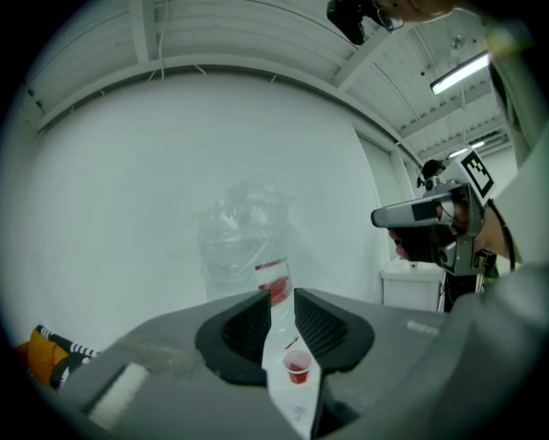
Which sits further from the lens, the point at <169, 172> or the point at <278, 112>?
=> Farther: the point at <278, 112>
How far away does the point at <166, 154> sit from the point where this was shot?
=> Maybe 54 centimetres.
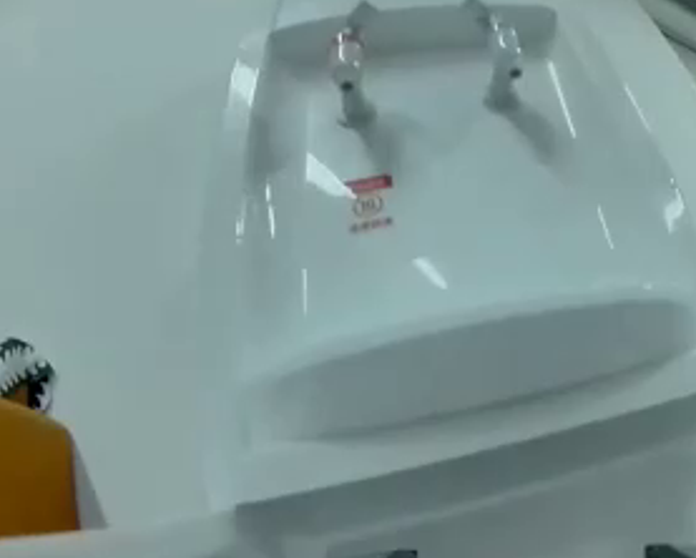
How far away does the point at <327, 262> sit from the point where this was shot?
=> Maybe 25 centimetres.
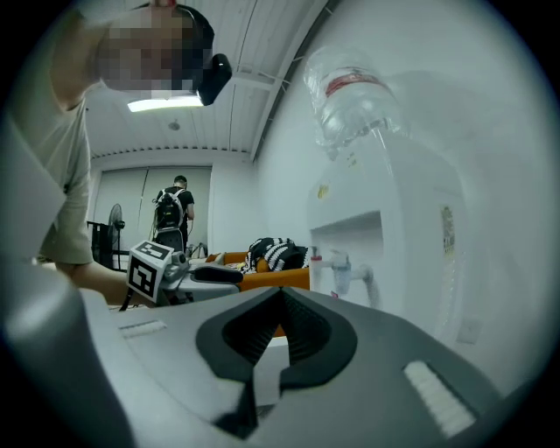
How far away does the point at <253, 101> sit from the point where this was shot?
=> Maybe 168 centimetres.
